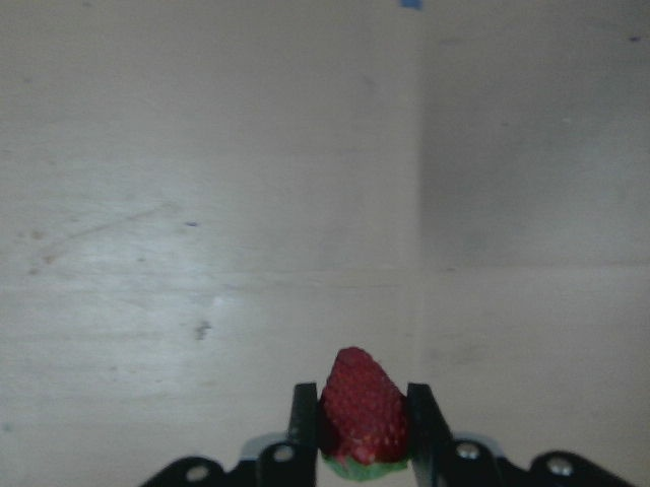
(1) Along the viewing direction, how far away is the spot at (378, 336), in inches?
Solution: 10.6 in from the camera.
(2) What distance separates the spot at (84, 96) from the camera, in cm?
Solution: 23.2 cm or so.
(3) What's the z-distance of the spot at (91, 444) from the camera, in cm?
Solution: The spot at (91, 444) sits about 28.6 cm away.
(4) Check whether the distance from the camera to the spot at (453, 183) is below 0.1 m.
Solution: no
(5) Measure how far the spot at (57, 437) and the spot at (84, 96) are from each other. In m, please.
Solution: Just about 0.202 m.
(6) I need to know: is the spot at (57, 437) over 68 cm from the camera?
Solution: no
